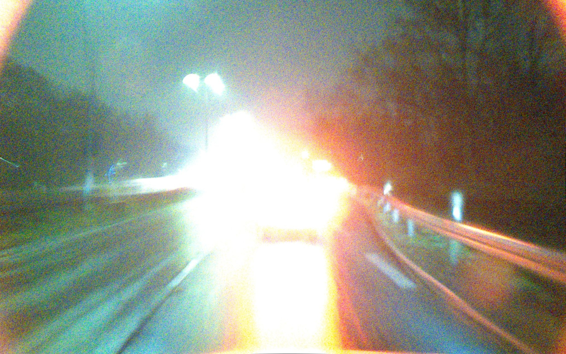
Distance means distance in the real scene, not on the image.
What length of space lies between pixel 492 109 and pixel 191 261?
1539 centimetres

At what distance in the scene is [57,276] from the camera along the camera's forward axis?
7.14 meters

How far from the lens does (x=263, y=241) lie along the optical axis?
11362mm

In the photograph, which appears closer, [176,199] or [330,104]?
[176,199]

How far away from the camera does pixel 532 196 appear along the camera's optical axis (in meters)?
11.2

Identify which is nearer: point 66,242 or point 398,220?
point 66,242

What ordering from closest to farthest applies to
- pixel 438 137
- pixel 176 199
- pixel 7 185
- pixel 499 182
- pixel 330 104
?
pixel 499 182 < pixel 176 199 < pixel 438 137 < pixel 7 185 < pixel 330 104

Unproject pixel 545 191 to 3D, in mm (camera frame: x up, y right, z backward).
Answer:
(-341, 5516, -10179)

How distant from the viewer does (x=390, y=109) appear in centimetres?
2960

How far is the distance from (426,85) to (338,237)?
13394 millimetres

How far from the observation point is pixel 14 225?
11.5m

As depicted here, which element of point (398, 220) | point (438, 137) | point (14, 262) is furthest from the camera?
point (438, 137)

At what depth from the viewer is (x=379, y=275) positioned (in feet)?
24.6

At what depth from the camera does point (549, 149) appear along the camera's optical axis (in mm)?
11030

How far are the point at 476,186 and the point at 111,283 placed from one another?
11481 millimetres

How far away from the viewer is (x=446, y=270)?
25.3 ft

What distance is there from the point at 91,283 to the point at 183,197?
78.0 ft

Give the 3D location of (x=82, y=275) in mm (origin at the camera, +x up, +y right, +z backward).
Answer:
(-1480, -3147, -7314)

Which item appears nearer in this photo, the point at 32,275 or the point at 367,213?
the point at 32,275

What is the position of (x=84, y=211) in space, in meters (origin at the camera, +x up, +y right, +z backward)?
(-1.19, -6.88, -16.09)

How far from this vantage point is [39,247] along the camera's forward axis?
32.1 feet

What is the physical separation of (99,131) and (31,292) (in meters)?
11.5

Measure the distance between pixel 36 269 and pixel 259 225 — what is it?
502 cm
